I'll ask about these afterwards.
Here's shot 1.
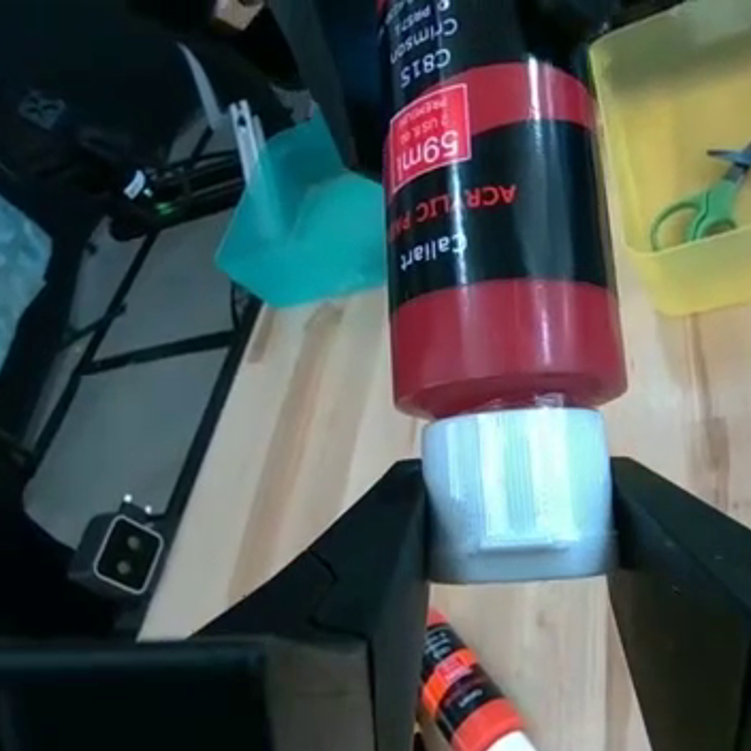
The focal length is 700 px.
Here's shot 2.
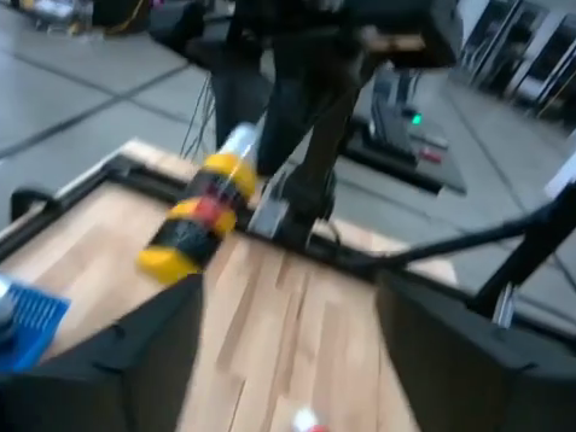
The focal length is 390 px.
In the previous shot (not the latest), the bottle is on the right.
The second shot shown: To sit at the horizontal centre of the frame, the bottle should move right.
